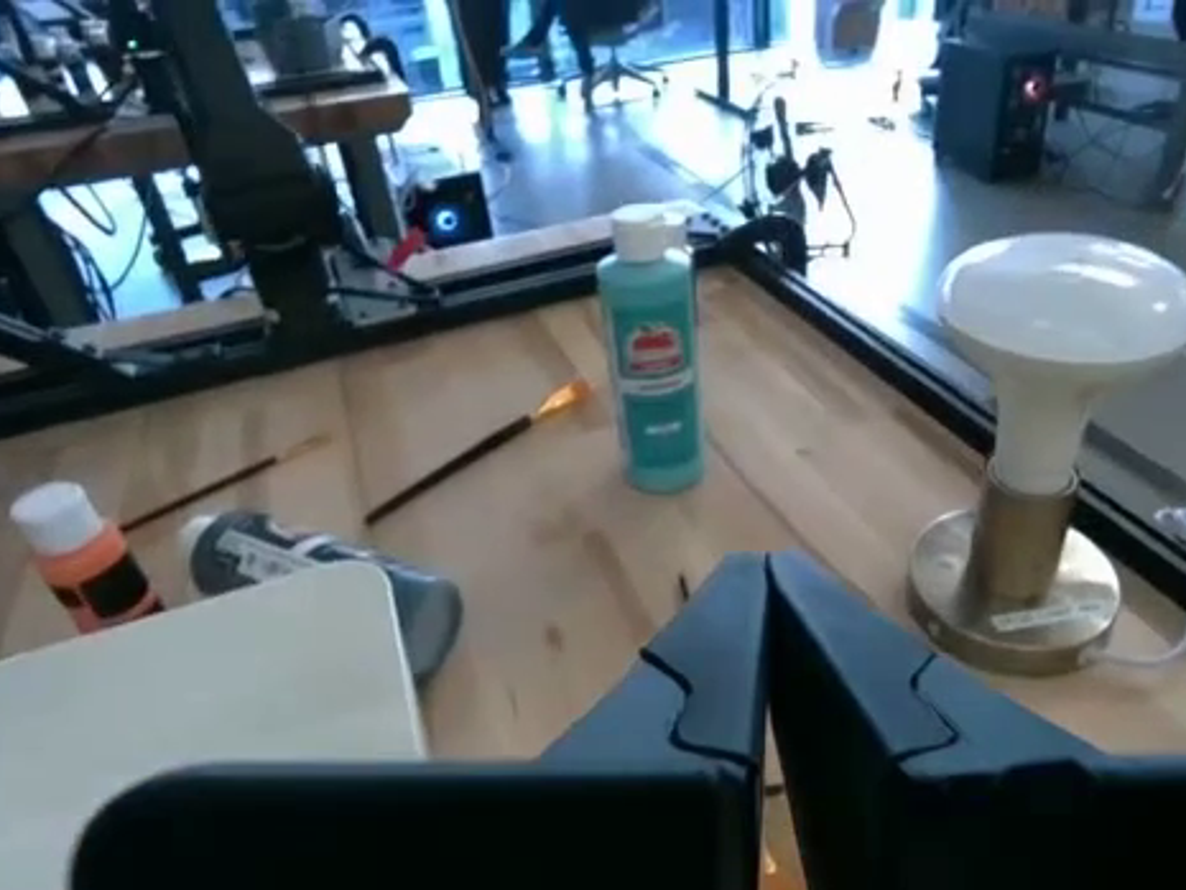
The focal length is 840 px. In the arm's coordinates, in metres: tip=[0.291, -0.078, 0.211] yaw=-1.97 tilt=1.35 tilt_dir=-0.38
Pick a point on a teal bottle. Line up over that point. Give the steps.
Teal bottle: pixel (651, 355)
Where the gripper would land: below the image
Offset right in the image: about -0.049 m
Offset up in the image: about 0.314 m
Image right, in the arm's axes = (cos(yaw), sin(yaw)) = (cos(-1.97), sin(-1.97)) = (-0.389, -0.921)
Image up, in the arm's axes = (-sin(yaw), cos(yaw)) = (0.921, -0.389)
Move = offset right * image right + offset up * image up = -0.049 * (-0.389, -0.921) + 0.314 * (0.921, -0.389) = (0.308, -0.077) m
Goal = tip + move = (0.291, -0.078) + (0.308, -0.077) = (0.599, -0.155) m
Distance to move = sqrt(0.308^2 + (-0.077)^2) = 0.317 m
Lined up already (within 0.02 m)? 0.317 >= 0.02, so no
